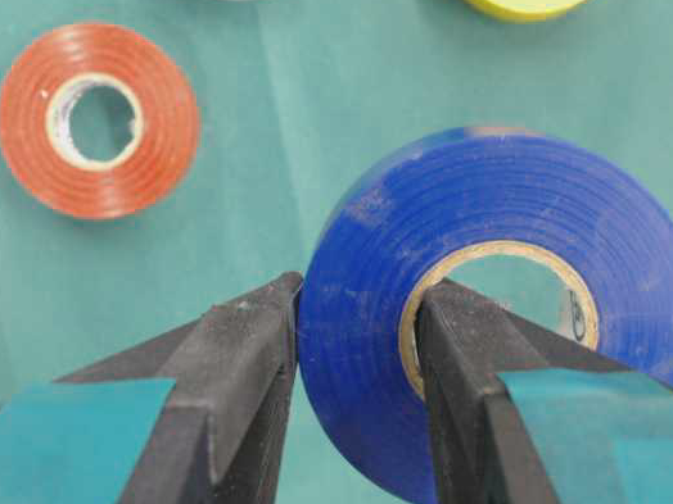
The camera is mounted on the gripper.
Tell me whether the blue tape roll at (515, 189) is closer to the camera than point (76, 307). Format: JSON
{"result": true}
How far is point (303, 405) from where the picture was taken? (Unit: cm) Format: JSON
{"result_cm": 34.2}
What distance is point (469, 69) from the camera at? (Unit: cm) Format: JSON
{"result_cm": 33.6}
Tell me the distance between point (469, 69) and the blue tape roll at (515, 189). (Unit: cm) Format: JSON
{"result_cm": 22.6}
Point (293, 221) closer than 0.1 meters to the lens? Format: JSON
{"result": false}
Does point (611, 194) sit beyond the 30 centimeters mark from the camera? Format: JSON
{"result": false}
